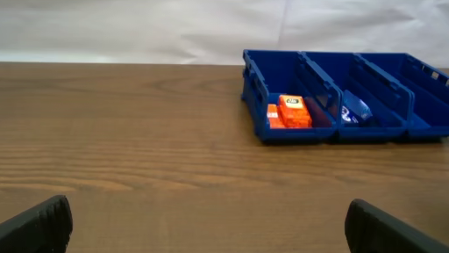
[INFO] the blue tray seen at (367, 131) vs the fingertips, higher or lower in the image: higher
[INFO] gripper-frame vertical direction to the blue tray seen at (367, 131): down
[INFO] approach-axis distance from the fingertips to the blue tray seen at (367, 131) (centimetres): 26.9
